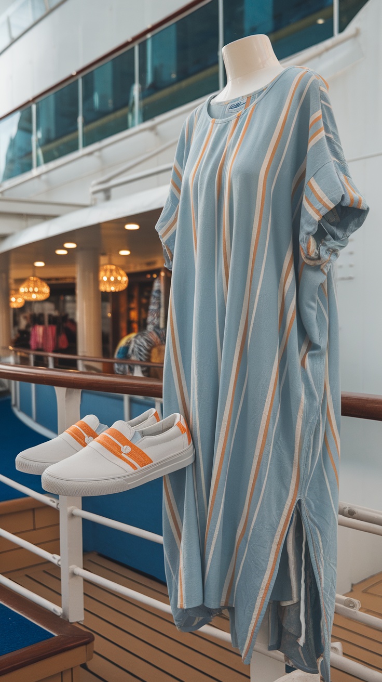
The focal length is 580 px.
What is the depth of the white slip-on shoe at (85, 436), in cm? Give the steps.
Opposite edges: (17, 469), (152, 408)
True size across the line of sight ≈ 24.2 cm
Size in pixels = √((152 − 17)² + (469 − 408)²) = 148 px
Distance = focal length × true size / size in pixels = 580 × 24.2 / 148 = 94.8 cm
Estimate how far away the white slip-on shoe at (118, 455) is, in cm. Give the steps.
Opposite edges: (42, 487), (188, 428)
True size across the line of sight ≈ 22.7 cm
Size in pixels = √((188 − 42)² + (487 − 428)²) = 157 px
Distance = focal length × true size / size in pixels = 580 × 22.7 / 157 = 83.9 cm
